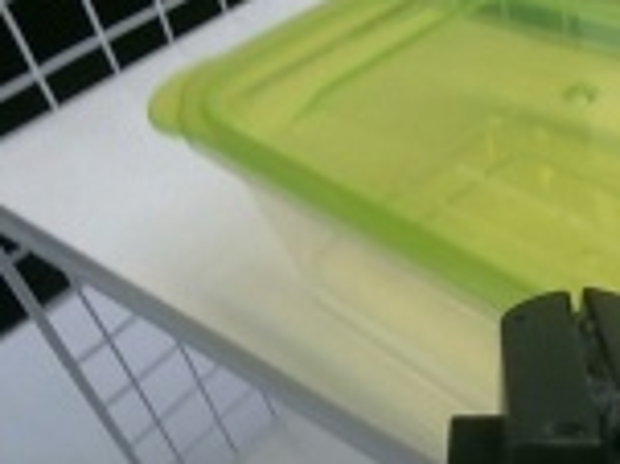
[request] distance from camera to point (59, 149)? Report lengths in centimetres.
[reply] Roughly 30.3 centimetres from the viewpoint.
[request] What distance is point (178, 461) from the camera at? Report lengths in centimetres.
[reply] Roughly 41.8 centimetres.
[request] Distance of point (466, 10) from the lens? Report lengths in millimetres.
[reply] Roughly 231 millimetres.
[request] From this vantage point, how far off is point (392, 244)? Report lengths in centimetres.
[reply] It's about 14.5 centimetres away.
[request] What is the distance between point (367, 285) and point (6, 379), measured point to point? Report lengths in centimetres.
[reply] Looks like 38.9 centimetres.
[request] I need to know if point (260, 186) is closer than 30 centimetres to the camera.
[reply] yes
